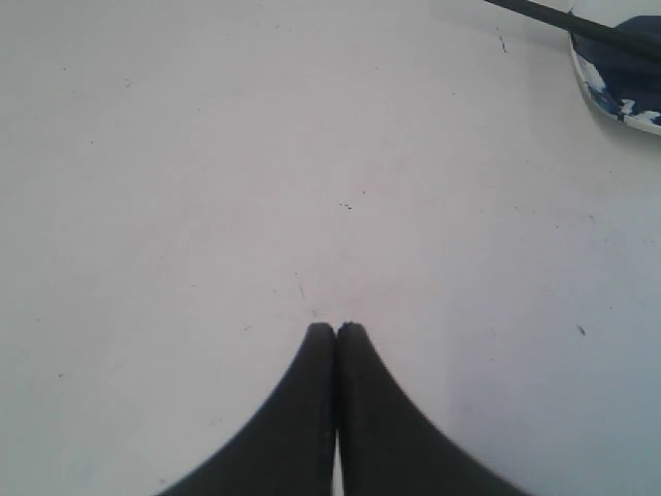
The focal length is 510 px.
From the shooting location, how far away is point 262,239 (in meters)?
0.305

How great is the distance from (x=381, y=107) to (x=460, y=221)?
0.131 meters

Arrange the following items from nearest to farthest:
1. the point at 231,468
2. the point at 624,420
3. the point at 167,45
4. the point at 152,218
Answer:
1. the point at 231,468
2. the point at 624,420
3. the point at 152,218
4. the point at 167,45

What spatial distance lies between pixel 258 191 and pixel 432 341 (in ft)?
0.502

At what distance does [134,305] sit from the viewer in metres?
0.281

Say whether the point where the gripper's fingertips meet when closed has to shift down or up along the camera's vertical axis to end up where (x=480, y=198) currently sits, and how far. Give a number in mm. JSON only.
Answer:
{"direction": "up", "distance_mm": 48}

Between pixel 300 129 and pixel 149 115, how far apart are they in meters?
0.129

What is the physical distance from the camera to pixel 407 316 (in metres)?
0.258

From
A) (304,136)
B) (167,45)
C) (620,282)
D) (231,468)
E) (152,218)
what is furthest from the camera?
(167,45)

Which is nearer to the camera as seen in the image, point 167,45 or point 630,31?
point 630,31

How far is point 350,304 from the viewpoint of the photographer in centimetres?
26.6

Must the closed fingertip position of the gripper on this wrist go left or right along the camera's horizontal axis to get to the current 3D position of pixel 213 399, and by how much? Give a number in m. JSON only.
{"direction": "left", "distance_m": 0.056}

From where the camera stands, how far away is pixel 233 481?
61mm

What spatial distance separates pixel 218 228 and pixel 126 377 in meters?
0.101

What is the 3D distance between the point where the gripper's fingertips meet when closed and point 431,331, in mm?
141

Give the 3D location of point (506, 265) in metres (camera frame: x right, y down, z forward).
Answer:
(0.095, 0.022, 0.274)

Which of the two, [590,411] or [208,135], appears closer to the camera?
[590,411]

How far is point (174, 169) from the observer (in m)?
0.360

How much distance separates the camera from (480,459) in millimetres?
208

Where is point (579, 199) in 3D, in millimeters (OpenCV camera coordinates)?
(148, -15, 303)

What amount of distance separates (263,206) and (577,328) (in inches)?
7.47

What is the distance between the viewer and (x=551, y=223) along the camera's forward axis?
0.292m

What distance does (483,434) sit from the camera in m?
0.215

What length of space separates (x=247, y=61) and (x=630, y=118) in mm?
308

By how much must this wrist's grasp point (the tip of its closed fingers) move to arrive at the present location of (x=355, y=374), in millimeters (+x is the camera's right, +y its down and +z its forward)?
(3, -5, -28)

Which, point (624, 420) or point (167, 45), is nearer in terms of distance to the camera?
point (624, 420)

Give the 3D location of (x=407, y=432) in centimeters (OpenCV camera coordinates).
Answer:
(1.1, 3.0, 7.4)
